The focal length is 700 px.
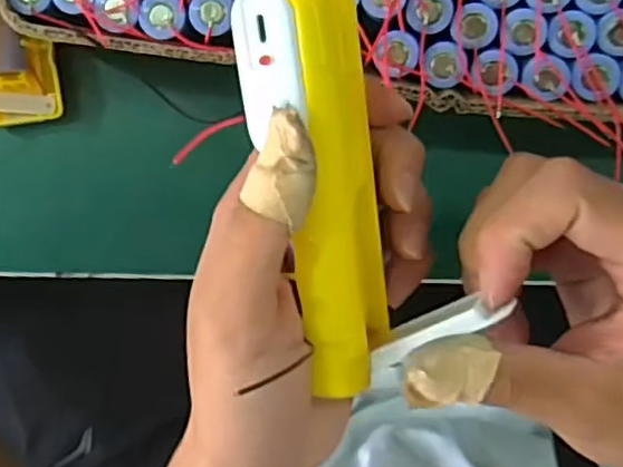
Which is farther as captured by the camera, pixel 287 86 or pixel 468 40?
pixel 468 40

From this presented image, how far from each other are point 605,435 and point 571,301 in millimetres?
60

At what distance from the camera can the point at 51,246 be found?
0.373 m

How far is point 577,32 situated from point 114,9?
0.180 meters

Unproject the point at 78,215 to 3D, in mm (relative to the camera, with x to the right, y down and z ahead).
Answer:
(-125, -10, 369)

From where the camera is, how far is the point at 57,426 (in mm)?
480

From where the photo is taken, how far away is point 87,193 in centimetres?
36.7

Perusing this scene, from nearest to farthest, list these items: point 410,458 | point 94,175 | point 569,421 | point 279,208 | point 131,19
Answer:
1. point 279,208
2. point 569,421
3. point 131,19
4. point 94,175
5. point 410,458

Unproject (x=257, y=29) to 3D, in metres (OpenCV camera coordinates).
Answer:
(-0.015, -0.058, 0.193)

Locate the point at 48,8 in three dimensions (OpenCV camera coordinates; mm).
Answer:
(-104, -89, 264)

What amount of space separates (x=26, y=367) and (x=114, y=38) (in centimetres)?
30.1

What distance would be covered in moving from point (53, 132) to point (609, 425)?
28.6 cm

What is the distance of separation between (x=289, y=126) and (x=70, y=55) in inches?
8.28

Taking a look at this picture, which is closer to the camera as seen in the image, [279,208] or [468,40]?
[279,208]

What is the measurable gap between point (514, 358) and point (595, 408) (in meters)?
0.033

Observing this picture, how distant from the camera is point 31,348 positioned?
1.587 ft

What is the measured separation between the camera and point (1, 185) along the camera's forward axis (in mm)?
366

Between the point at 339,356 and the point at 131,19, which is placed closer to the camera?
the point at 339,356

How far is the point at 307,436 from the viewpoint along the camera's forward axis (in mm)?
240

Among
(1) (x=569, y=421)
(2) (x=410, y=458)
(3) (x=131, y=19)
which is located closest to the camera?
(1) (x=569, y=421)

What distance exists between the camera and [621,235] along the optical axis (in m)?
0.199

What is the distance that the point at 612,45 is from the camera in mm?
270

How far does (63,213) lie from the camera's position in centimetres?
36.9
